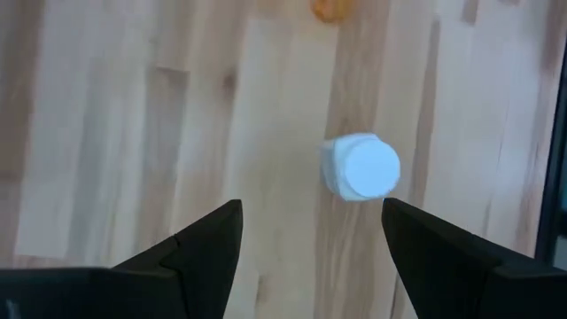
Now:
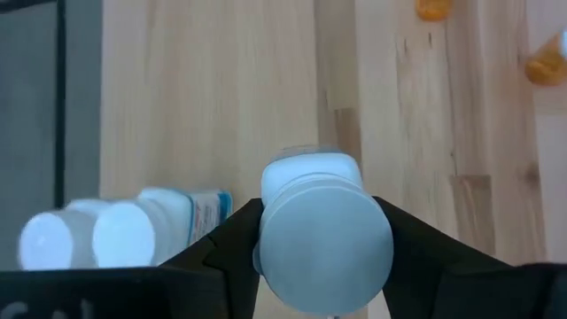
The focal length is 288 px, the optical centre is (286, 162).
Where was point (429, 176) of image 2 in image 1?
[122, 61]
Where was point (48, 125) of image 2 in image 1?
out of view
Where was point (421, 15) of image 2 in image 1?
out of view
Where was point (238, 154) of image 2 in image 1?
out of view
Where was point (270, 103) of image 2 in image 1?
out of view
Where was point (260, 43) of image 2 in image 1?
out of view
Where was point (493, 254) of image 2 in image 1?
[175, 162]
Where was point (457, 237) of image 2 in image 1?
[141, 137]
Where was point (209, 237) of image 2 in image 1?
on the gripper
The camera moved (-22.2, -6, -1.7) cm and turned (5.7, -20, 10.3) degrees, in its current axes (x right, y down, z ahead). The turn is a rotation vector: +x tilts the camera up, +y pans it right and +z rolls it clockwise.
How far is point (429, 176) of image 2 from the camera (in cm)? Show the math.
In image 1: (122, 61)
Lens distortion: small
Corrected for the turn = (122, 61) rotated by (-5.7, 20, -10.3) degrees = (229, 121)
Disparity in x = 229 - 429 = -200 px
Pixels from centre = 229 - 286 = -57 px
Depth = (focal length * move right - pixels from centre * move ahead) / disparity = (288 * (-22.2) - (-57) * (-1.7)) / (-200) = (-6393.6 - 96.9) / (-200) = -6490.5 / (-200) = 32.5 cm
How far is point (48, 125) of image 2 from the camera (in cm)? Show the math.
In image 1: out of view, so can't triangulate
Estimated depth ≈ 142.6 cm
